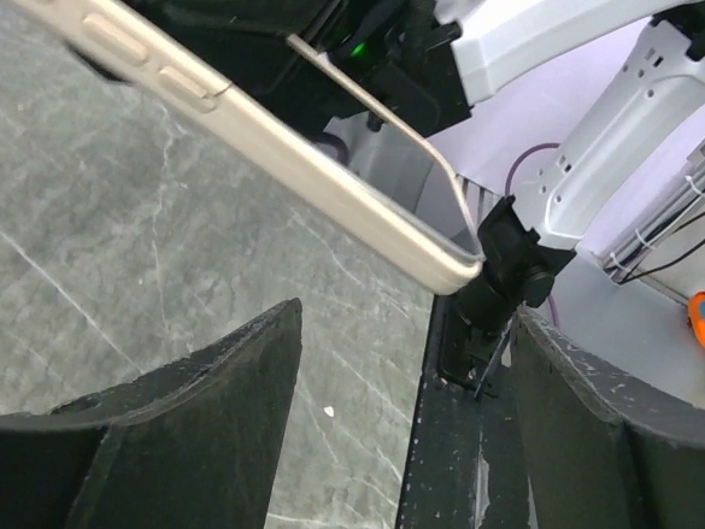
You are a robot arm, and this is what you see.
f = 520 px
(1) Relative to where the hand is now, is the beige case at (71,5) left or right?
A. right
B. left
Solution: B
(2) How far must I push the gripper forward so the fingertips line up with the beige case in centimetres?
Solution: 1.1 centimetres
